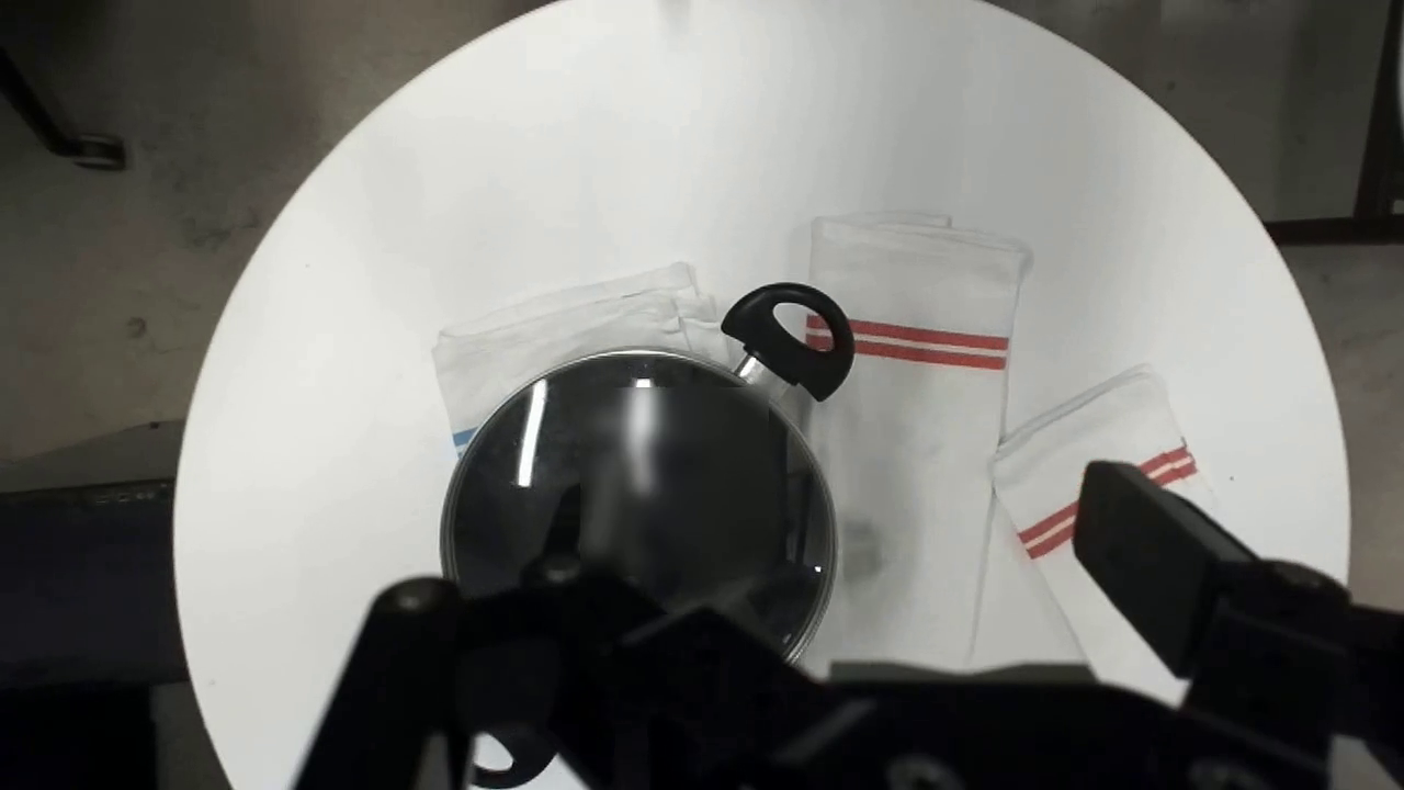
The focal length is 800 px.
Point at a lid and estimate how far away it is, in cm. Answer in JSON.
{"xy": [636, 431], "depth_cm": 51.3}
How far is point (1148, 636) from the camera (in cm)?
13.7
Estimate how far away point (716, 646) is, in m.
0.093
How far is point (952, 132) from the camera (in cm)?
58.8
